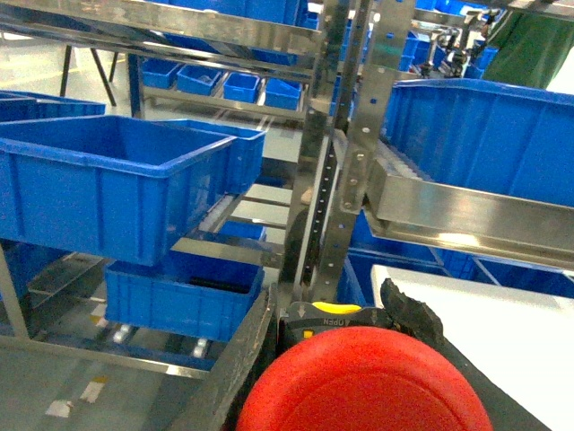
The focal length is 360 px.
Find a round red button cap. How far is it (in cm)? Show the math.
Position in the image: (363, 382)
Endpoints: (259, 378), (465, 378)
Span in the image = 465 - 259 = 206 px
True span ≈ 3.7 cm
Depth = focal length × true span / span in the image = 360 × 3.7 / 206 = 6.5 cm
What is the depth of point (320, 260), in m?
0.775
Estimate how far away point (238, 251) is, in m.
0.756
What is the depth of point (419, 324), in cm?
7.3
